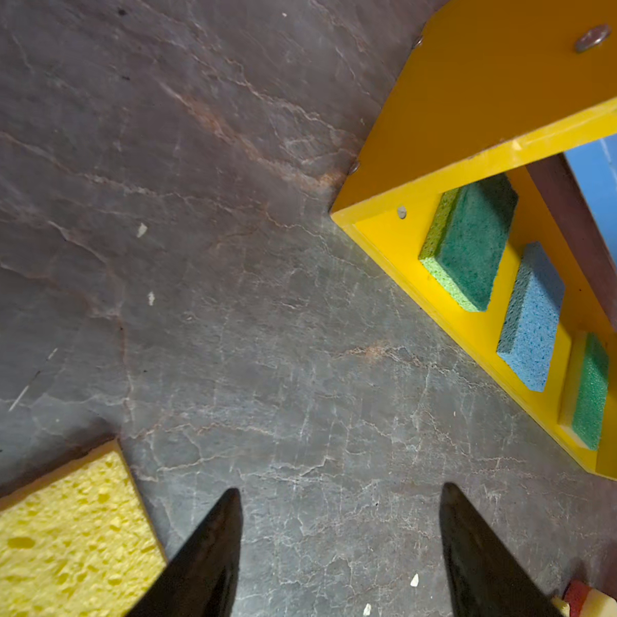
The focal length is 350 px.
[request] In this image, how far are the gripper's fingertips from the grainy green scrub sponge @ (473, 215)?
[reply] 23.4cm.
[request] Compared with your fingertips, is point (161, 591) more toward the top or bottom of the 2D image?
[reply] Point (161, 591) is nearer the bottom of the 2D image than the fingertips.
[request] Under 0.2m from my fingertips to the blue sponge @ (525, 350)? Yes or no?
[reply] No.
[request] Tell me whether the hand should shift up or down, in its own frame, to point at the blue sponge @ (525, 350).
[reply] Move down.
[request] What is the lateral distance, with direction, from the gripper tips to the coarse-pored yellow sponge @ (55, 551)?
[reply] I'd say 10.3cm left.
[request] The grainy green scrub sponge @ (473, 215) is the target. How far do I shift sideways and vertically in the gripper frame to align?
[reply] Move 10.5cm right and 2.6cm up.
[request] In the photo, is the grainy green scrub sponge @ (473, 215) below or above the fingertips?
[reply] In the photo, the grainy green scrub sponge @ (473, 215) is above the fingertips.
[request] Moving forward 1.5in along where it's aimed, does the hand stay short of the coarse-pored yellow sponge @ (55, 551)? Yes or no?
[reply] No.
